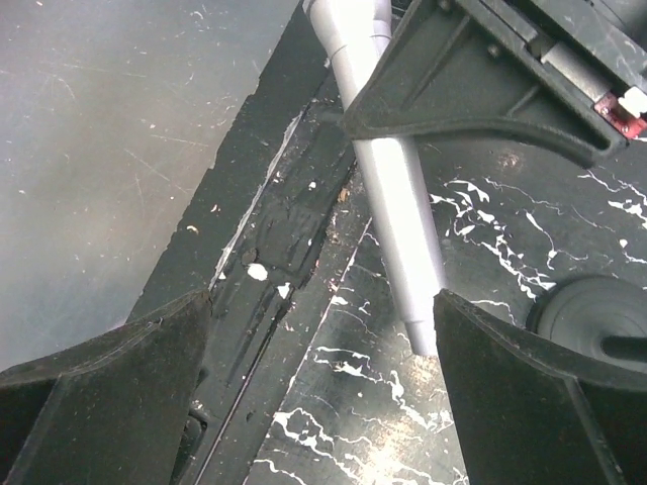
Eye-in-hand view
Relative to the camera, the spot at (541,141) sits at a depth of 160 mm.
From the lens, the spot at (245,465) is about 318 mm away.
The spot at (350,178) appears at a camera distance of 358 mm.
